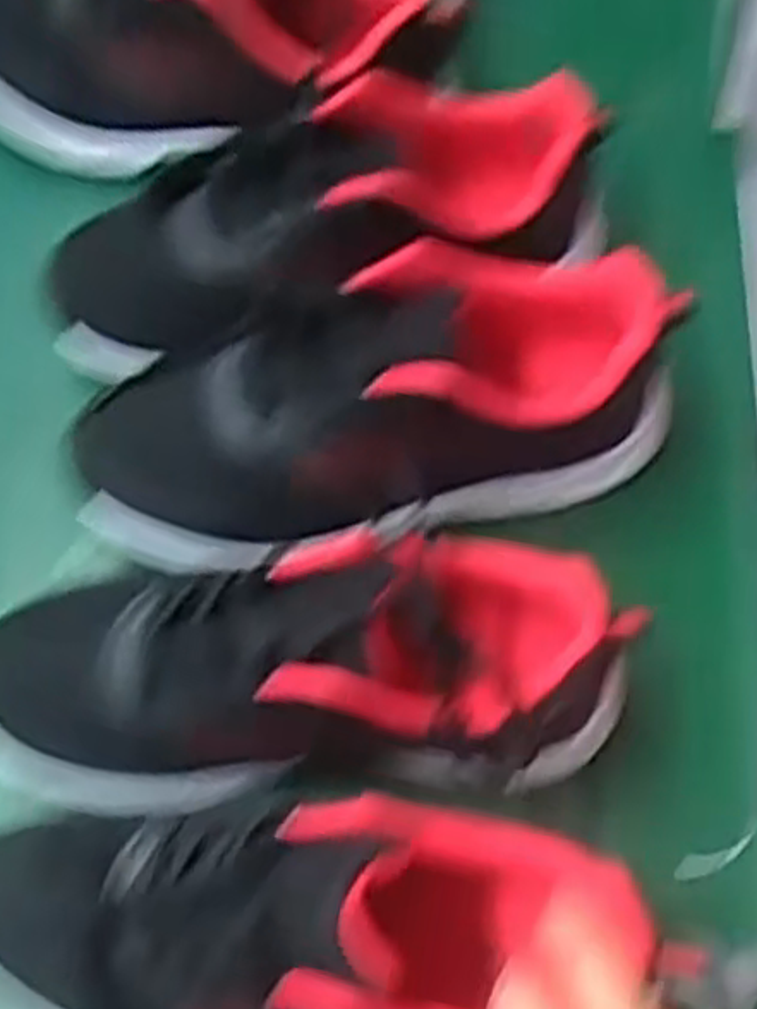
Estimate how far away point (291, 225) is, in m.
0.459
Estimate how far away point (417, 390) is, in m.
0.428
